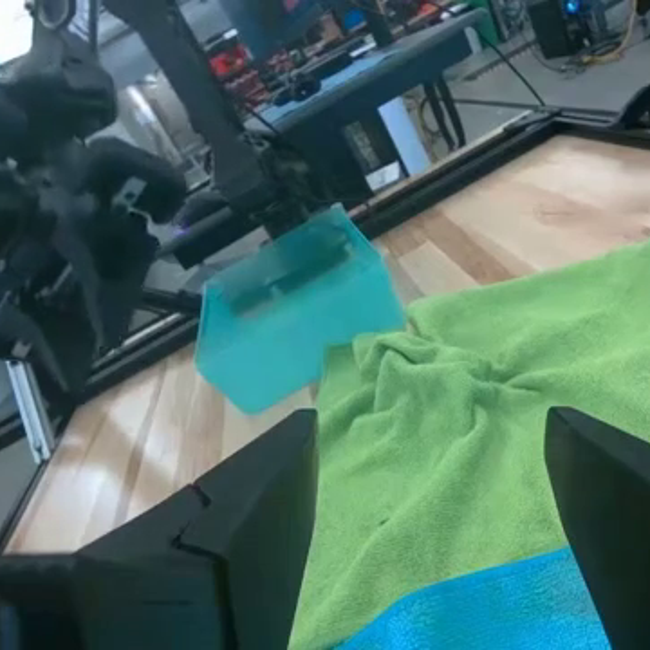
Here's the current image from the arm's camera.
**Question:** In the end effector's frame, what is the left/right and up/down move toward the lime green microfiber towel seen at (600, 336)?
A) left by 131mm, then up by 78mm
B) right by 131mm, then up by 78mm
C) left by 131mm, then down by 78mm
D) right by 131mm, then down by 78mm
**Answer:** D

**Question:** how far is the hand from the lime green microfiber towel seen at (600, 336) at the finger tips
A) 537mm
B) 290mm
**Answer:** B

